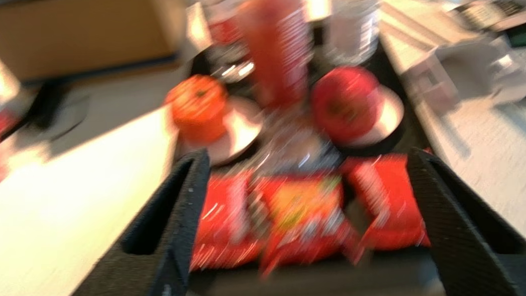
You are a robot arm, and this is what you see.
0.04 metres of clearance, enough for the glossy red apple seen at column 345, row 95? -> No.
